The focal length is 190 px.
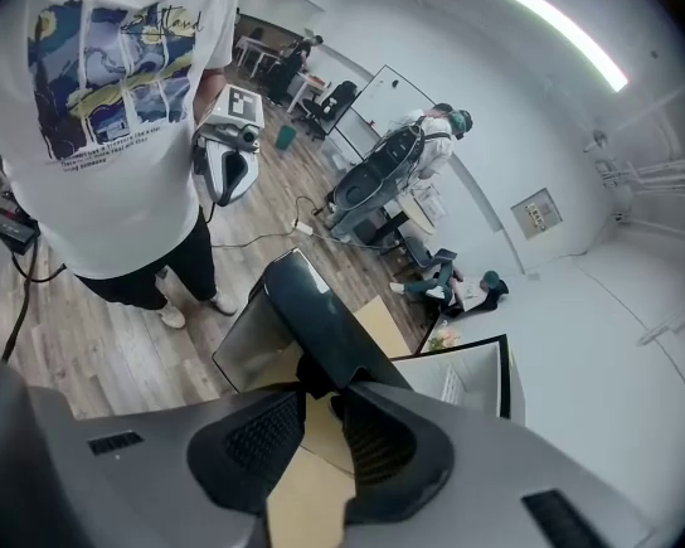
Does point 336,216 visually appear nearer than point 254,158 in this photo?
No

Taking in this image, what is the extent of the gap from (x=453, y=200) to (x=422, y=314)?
1.67 m

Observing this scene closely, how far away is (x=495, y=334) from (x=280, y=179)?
282.8cm

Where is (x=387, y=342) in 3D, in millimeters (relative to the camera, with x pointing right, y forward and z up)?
(208, 835, -309)

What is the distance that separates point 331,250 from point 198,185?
1408 mm

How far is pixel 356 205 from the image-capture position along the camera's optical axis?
5.430 ft

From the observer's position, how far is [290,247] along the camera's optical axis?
1.67 metres

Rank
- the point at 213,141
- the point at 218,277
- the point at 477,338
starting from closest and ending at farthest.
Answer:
the point at 213,141 → the point at 218,277 → the point at 477,338

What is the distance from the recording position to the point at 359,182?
5.228 ft

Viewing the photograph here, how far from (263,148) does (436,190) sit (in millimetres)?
2182

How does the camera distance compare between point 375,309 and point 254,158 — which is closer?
point 254,158

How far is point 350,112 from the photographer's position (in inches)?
107.80

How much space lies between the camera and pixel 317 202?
2236 mm

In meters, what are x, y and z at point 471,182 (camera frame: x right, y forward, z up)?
(1.742, 2.230, 1.245)

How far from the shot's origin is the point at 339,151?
9.557 feet

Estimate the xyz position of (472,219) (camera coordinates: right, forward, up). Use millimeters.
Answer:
(1793, 2363, 759)

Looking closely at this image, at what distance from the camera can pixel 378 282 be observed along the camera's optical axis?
2.29 meters

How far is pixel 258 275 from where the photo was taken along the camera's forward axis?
1.37m

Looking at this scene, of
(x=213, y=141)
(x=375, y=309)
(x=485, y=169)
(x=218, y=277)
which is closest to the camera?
(x=213, y=141)

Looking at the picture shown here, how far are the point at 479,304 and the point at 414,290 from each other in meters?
0.86

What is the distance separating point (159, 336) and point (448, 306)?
9.354ft

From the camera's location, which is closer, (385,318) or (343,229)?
(385,318)

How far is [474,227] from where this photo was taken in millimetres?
2382
